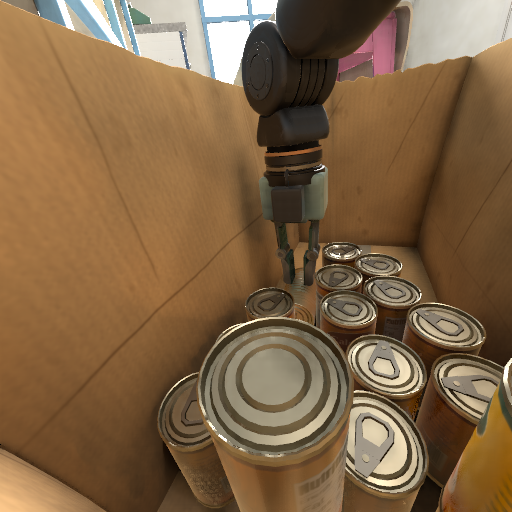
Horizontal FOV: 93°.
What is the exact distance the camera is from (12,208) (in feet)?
0.298

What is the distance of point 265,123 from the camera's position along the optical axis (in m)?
0.241

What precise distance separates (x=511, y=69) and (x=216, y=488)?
1.550 feet

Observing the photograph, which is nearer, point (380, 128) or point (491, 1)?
point (380, 128)

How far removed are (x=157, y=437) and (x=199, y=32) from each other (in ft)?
10.547

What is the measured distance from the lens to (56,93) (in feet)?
0.351

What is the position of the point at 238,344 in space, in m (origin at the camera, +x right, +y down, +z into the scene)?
(-0.007, 0.036, 0.099)

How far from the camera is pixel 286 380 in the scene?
0.269 ft

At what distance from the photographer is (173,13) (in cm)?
225.2

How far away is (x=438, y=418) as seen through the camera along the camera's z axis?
161 millimetres

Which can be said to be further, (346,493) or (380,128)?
(380,128)

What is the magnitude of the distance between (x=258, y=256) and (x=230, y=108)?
191 mm

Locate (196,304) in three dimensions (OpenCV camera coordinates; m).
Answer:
(-0.053, 0.043, 0.216)

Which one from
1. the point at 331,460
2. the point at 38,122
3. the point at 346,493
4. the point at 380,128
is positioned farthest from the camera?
the point at 380,128

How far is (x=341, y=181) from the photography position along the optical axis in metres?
0.480

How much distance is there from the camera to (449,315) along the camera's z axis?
21.2 centimetres

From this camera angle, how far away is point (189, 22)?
2.306m

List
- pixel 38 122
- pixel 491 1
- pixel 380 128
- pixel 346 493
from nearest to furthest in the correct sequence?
pixel 38 122
pixel 346 493
pixel 380 128
pixel 491 1

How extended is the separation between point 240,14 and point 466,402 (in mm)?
3335

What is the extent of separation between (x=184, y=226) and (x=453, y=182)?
375mm

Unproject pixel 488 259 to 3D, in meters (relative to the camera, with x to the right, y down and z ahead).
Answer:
(0.226, 0.003, 0.234)

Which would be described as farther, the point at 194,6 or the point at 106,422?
the point at 194,6

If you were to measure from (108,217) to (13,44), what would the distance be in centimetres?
7.3
